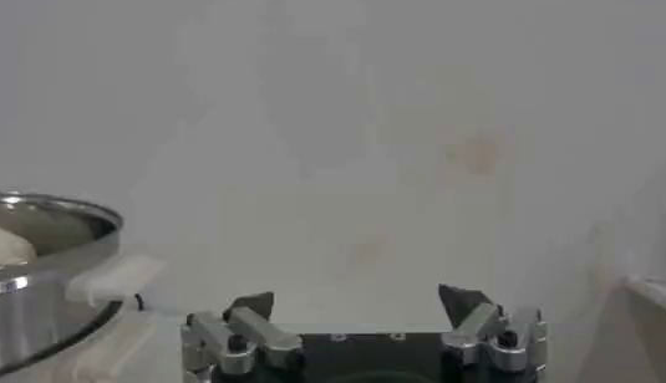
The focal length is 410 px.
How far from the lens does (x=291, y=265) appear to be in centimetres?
64.7

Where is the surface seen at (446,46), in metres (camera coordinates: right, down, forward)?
(0.163, -0.207, 0.583)

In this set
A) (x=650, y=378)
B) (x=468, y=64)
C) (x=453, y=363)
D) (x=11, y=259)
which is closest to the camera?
(x=453, y=363)

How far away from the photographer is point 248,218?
0.64m

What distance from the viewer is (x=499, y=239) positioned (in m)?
0.62

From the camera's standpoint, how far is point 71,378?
0.30 m

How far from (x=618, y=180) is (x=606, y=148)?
0.174 ft

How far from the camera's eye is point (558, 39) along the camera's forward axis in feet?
1.88

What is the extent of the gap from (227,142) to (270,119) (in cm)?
7.6

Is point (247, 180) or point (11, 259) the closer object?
point (11, 259)

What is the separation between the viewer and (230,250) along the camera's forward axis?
2.133 feet

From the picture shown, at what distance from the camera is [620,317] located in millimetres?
631

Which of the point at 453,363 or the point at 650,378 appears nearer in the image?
the point at 453,363

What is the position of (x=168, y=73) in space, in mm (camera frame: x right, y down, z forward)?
(-248, -177, 618)

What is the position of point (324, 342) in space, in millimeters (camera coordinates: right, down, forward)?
(-3, 50, 132)

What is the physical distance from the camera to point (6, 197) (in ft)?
1.49

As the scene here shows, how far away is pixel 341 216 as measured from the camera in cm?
63.0

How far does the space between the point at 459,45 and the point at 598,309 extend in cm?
46.6

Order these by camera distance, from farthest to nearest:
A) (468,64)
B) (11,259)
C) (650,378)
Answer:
(650,378), (468,64), (11,259)

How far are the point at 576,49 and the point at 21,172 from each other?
0.87 metres

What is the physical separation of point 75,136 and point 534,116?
0.70 m

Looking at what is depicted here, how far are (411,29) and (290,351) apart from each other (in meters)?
0.56
